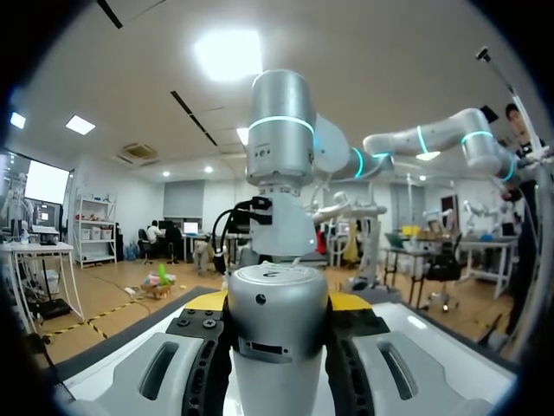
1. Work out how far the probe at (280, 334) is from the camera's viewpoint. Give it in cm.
In camera coordinates, the probe at (280, 334) has a depth of 7.0cm.
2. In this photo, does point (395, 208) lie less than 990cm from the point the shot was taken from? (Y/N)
Y.
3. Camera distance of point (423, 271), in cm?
Point (423, 271) sits 151.5cm from the camera.
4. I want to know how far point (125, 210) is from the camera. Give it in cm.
The camera sees point (125, 210) at a depth of 365.8cm.
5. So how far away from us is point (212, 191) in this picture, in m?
From the viewpoint of this photo, point (212, 191) is 4.906m away.
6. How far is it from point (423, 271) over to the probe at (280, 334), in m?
The distance separating point (423, 271) and the probe at (280, 334) is roughly 2.223m.
